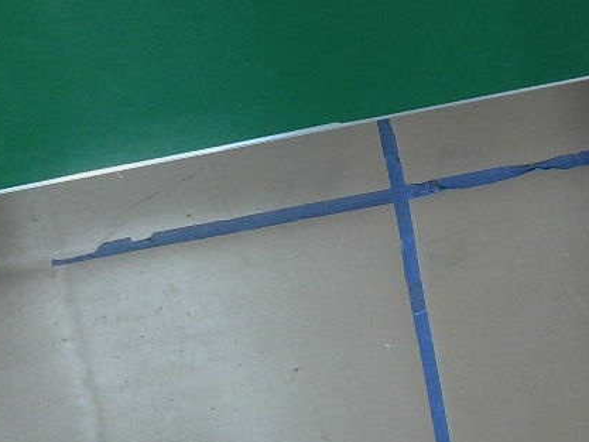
Measured in 3D, the distance from the surface at (442, 201) to the surface at (444, 34) is 12.3 centimeters.
Of the surface at (444, 34) and the surface at (442, 201), the one in front from the camera's view is the surface at (444, 34).
Along the optical axis, the surface at (338, 377) is offset behind the surface at (119, 92) by 7.5 centimeters.
The Euclidean distance from the surface at (38, 386) to the surface at (338, 377) measures 21.9 centimeters.
A straight line from the surface at (119, 92) to the surface at (123, 117) would be 1.5 centimeters long.
The depth of the surface at (38, 386) is 49.3 centimeters.
The surface at (123, 117) is at a depth of 39.2 centimeters.
The distance between the lens and the surface at (127, 156) is 39.3 centimeters.
